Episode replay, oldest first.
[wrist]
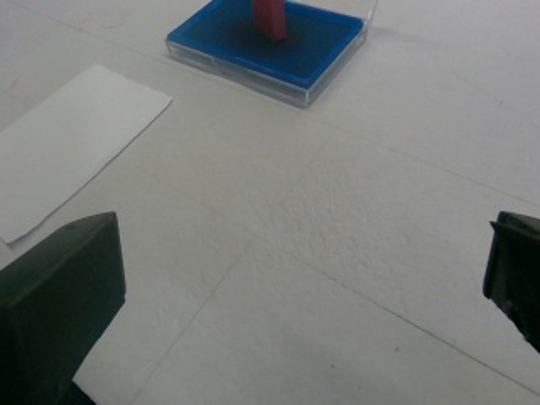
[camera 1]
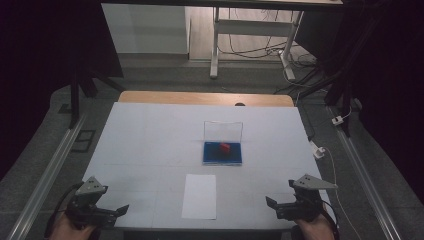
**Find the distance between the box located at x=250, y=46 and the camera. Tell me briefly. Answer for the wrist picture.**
I'd say 274 mm.

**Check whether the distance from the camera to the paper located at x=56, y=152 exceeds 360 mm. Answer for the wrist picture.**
no

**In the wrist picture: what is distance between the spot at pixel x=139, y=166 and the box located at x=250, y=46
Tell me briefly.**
About 122 mm apart.

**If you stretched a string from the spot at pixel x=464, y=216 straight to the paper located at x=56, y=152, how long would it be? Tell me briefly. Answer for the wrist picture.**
266 mm or so.

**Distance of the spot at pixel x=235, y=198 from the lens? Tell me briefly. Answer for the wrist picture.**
Roughly 219 mm.

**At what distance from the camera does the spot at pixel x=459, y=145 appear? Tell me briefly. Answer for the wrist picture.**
The spot at pixel x=459, y=145 sits about 223 mm away.

